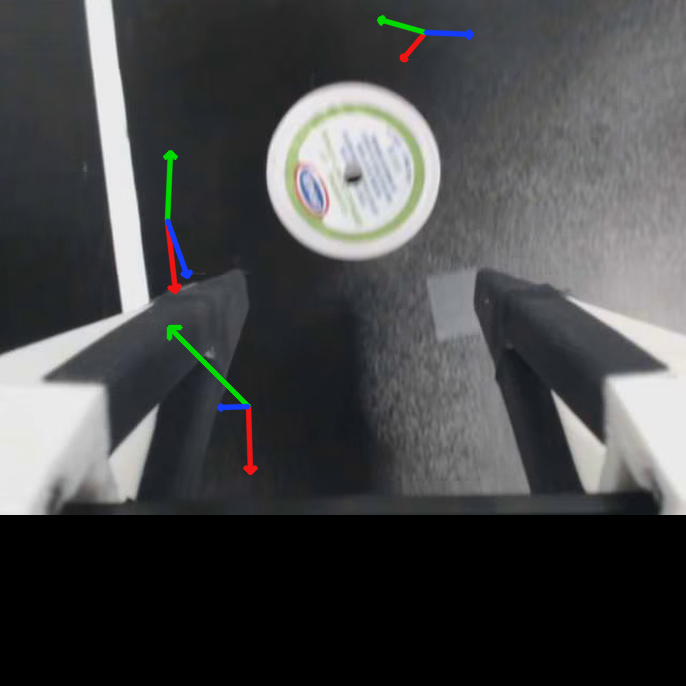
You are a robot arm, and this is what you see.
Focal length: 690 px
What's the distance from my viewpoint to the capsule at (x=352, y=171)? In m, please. 0.196 metres.
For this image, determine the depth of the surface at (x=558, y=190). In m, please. 0.233 metres.
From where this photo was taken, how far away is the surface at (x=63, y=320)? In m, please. 0.221 metres.
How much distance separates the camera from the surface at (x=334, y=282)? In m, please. 0.226 metres.
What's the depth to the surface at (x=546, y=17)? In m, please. 0.240 metres.
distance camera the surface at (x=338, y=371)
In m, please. 0.222 metres.
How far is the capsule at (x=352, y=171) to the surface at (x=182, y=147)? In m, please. 0.067 metres.
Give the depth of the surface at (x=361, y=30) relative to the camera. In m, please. 0.237 metres.
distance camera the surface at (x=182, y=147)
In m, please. 0.229 metres.
